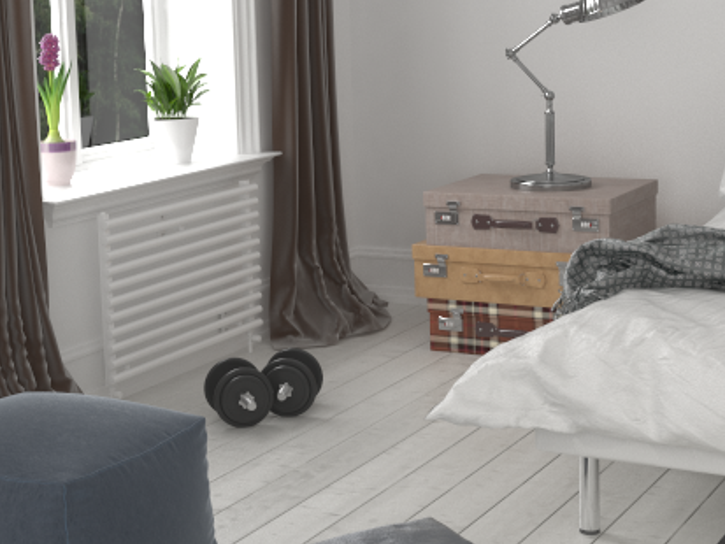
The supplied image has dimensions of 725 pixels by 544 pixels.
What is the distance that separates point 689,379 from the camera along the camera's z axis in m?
3.36

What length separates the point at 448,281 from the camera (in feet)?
17.6

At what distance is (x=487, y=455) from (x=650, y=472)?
0.43 metres

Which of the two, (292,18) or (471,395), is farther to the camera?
(292,18)

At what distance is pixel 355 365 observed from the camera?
525 centimetres

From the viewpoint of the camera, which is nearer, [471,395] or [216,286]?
[471,395]

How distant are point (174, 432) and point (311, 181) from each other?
2.53 meters

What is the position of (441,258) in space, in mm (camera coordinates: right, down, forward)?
(263, -47, 5348)

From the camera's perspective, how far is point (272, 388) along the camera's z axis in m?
4.62

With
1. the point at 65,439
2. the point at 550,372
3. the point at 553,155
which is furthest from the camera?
the point at 553,155

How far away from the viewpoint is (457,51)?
235 inches

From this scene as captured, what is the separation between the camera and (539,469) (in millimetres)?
4140

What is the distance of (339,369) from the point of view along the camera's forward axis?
520cm

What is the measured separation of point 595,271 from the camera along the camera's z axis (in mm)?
3891

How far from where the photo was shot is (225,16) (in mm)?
5436

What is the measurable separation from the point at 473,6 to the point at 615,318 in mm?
2614

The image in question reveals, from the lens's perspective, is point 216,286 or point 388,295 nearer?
point 216,286

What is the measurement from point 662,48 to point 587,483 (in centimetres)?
241

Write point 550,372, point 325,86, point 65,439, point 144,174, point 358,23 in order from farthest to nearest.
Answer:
1. point 358,23
2. point 325,86
3. point 144,174
4. point 550,372
5. point 65,439

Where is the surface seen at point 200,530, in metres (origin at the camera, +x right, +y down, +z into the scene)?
(-0.34, 0.54, 3.24)

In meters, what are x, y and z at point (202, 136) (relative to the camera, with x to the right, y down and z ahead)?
(-0.57, -0.49, 5.57)

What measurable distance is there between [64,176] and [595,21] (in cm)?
209

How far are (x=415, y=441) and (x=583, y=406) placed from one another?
103 cm
